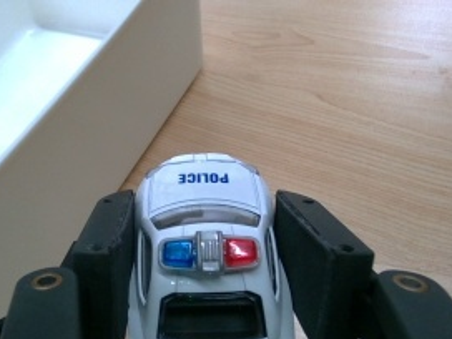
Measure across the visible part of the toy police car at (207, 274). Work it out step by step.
Physical size ≈ 3.7 cm
Endpoints: (133, 274), (283, 274)
Apparent size = 283 - 133 = 150 px
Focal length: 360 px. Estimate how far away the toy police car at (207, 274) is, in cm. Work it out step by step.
Depth = focal length · physical size / apparent size = 360 · 3.7 / 150 = 8.9 cm
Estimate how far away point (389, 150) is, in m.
0.20
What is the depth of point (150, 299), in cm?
8.4
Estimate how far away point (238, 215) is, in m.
0.09
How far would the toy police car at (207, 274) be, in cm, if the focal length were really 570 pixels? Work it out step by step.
Depth = focal length · physical size / apparent size = 570 · 3.7 / 150 = 14.1 cm
